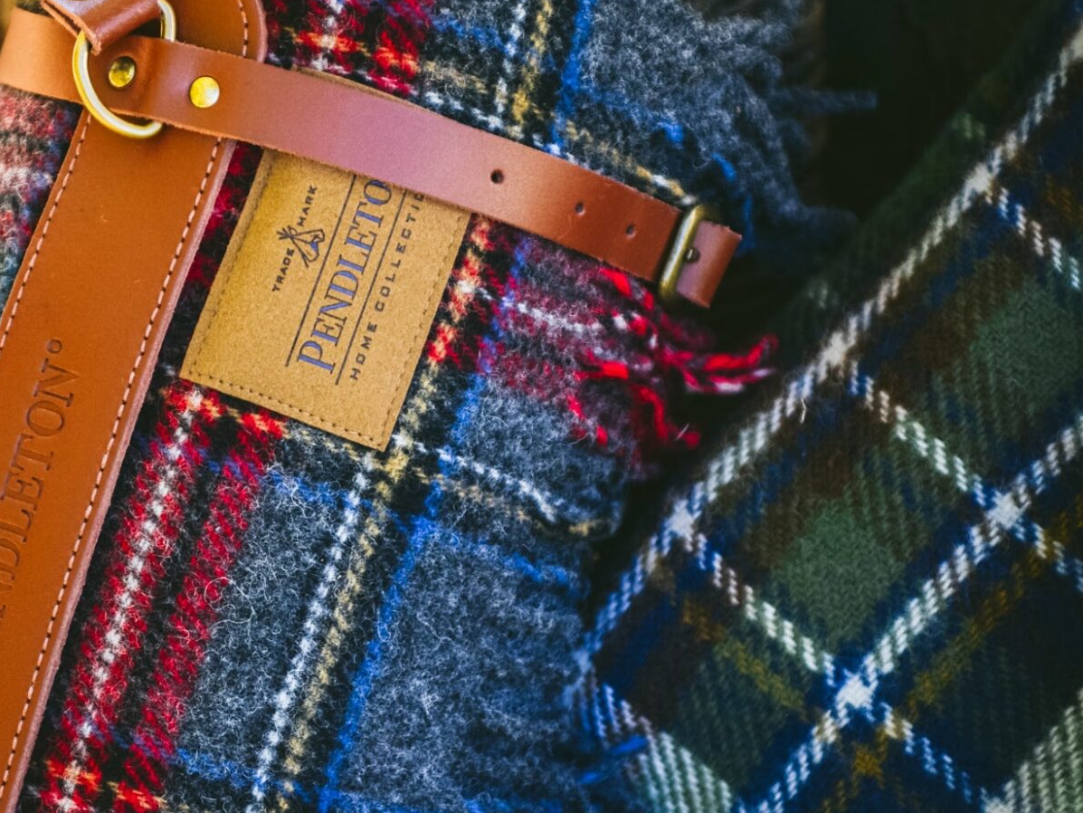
(1) Would the leather strap located at (x=29, y=528) be more than 30 cm from the camera in this shot?
Solution: Yes.
(2) Camera-to-brass buckle located at (x=94, y=95) range in cm?
Solution: 57.2
(3) does the rolled plaid blanket located at (x=281, y=637) exceed 41 cm in distance from the camera
Solution: Yes.
